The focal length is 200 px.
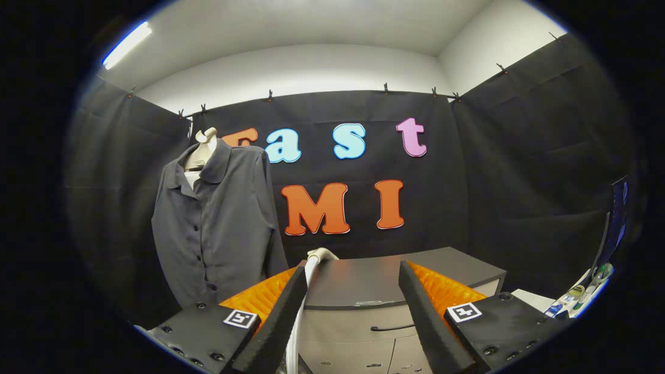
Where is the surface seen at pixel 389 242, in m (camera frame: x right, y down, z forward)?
(0.351, 0.396, 1.149)

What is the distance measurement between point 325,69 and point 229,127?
1.149 metres

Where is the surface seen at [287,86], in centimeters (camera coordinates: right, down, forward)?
(-43.8, -106.2, 158.2)

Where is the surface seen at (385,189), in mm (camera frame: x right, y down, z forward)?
(319, 15, 1174)

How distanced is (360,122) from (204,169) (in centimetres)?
103.0

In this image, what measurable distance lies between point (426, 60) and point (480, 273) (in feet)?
8.597

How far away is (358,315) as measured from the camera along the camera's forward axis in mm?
323

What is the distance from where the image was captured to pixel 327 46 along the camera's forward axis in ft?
5.629

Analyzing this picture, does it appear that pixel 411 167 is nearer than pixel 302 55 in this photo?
Yes

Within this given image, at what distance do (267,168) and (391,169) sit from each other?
852 mm

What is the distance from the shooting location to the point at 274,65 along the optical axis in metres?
1.631

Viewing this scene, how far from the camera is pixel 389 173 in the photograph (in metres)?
1.182

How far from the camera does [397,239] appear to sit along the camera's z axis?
3.759ft

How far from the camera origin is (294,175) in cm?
120.9

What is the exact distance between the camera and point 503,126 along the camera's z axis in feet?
2.681

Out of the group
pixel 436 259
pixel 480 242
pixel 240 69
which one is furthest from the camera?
pixel 240 69

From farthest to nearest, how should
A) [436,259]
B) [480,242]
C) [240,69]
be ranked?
[240,69], [480,242], [436,259]

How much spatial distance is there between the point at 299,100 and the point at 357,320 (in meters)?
1.432

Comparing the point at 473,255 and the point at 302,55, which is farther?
the point at 302,55

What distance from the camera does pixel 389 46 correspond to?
1.792 meters

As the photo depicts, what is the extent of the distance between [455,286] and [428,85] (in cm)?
229.6

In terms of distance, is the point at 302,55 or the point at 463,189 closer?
the point at 463,189

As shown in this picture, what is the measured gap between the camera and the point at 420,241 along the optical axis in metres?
1.132
